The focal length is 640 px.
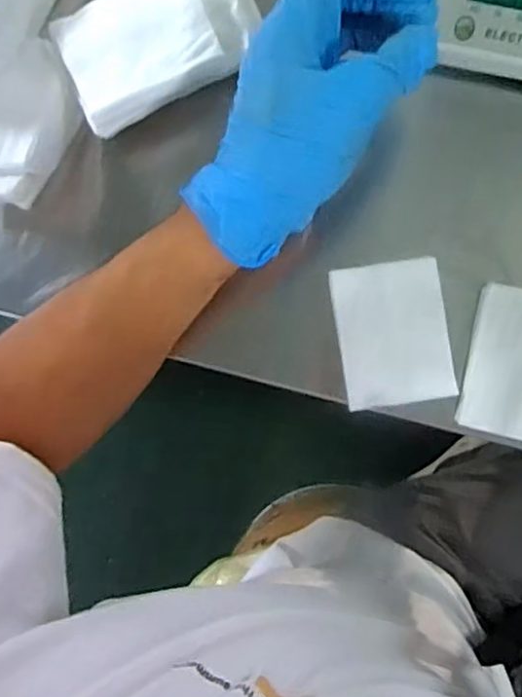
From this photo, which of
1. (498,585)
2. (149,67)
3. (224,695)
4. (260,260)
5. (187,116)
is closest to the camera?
(224,695)

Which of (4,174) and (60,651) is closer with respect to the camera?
(60,651)

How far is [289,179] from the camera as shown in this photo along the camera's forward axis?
0.33 metres

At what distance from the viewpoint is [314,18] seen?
12.09 inches

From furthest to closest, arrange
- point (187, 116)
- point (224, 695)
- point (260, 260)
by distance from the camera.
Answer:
point (187, 116)
point (260, 260)
point (224, 695)

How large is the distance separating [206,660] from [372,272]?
0.780ft

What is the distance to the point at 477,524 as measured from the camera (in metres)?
0.64

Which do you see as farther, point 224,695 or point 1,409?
point 1,409

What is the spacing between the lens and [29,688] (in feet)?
0.78

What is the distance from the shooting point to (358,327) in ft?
1.32

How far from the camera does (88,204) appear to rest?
487 millimetres

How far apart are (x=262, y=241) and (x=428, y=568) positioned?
393 mm

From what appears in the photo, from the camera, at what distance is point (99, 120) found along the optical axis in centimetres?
39.0

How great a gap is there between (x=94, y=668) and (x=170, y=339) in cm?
19.1

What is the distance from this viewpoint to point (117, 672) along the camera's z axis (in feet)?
0.83

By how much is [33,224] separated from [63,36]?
0.430ft

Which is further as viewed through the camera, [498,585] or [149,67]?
[498,585]

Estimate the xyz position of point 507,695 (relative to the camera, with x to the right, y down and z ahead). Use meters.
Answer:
(0.216, 0.303, 0.555)

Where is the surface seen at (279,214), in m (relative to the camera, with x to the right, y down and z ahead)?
(0.010, -0.070, 0.333)

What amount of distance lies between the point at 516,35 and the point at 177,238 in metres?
0.24

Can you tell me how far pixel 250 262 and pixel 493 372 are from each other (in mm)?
171

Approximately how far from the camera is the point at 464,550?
24.51 inches

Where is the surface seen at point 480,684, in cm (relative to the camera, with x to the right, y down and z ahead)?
(16.5, 25.2, 47.7)
